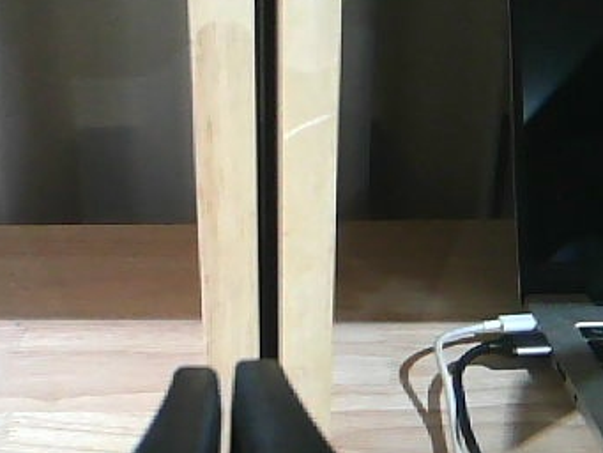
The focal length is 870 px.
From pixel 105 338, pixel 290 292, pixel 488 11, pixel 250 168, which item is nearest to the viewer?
pixel 250 168

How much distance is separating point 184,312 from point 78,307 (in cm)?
6.2

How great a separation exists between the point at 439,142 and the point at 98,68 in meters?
0.256

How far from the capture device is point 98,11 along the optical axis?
610 mm

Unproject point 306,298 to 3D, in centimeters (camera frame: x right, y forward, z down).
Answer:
(0.1, 28.3, 2.3)

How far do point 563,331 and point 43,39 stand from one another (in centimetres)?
39.9

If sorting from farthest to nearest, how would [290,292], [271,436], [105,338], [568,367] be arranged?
1. [105,338]
2. [568,367]
3. [290,292]
4. [271,436]

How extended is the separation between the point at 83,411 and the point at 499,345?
20.5 centimetres

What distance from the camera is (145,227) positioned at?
1.979 feet

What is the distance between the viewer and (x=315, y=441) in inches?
3.77

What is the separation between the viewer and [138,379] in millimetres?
428

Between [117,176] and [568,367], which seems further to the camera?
[117,176]

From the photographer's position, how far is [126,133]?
647mm

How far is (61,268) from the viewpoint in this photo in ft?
1.773

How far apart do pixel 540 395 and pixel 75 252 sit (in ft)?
0.976

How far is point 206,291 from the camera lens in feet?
0.894

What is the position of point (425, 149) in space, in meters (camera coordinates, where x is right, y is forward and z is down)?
(0.090, 0.656, -0.057)

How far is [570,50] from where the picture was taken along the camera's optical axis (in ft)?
1.599

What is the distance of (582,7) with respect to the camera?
0.488m

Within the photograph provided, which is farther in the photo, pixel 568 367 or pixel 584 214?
pixel 584 214

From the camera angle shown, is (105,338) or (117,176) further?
(117,176)

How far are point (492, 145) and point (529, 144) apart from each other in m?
0.167

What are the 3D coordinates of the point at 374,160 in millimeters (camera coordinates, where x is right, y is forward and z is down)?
(53, 658, -49)
